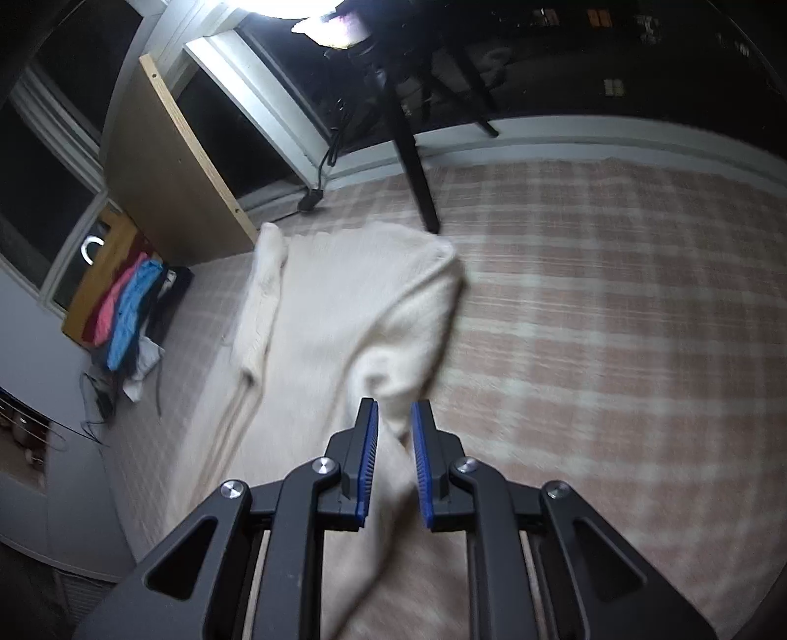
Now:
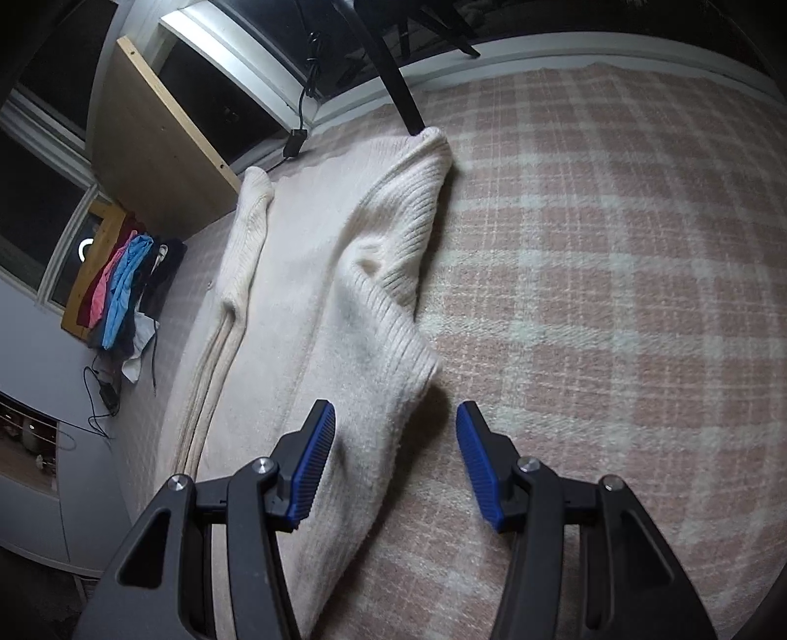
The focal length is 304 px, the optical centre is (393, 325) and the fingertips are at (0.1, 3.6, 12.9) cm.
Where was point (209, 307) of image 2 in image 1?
[225, 365]
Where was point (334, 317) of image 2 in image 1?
[346, 419]
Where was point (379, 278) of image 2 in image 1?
[388, 395]
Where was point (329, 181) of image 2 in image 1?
[344, 257]
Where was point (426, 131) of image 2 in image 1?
[440, 244]
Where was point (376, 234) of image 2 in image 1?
[389, 349]
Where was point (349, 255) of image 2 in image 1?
[362, 364]
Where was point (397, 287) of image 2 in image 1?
[401, 404]
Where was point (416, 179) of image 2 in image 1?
[428, 303]
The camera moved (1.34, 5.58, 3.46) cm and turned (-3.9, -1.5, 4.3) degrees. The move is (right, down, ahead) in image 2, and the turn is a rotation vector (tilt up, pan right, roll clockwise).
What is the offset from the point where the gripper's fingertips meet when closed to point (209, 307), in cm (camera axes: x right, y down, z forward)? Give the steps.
Match in image 1: (225, 365)
Lens distortion: too large to triangulate
Depth by eye: about 27.0 cm
Right of the camera: about -18.9 cm
Down from the camera: about -1.8 cm
From the fingertips = (right, down, depth) - fingertips = (-18.9, -1.8, 27.0) - (0.1, 3.6, 12.9) = (-19.0, -5.4, 14.1) cm
Would the fingertips close on that exact spot? no
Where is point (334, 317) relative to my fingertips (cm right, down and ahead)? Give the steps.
Match in image 1: (346, 419)
Lens distortion: small
Corrected for the turn = (346, 419) rotated by (3.9, 1.5, -4.3) degrees = (361, 399)
Shift in y = 399 - 317 = 82 px
Pixels from centre = 399 - 325 = 74 px
Depth = (focal length * move down - pixels from centre * move ahead) / shift = (304 * 5.58 - 74 * 3.46) / 82 = (1696.32 - 256.04) / 82 = 1440.28 / 82 = 17.6 cm
Right of the camera = (x - centre x) * depth / focal length = (334 - 393) * 17.6 / 304 = -3.4 cm
Down from the camera = (y - centre y) * depth / focal length = (317 - 325) * 17.6 / 304 = -0.5 cm
From the fingertips = (right, down, depth) - fingertips = (-3.4, -0.5, 17.6) - (0.1, 3.6, 12.9) = (-3.5, -4.1, 4.7) cm
Would the fingertips close on that exact spot? no
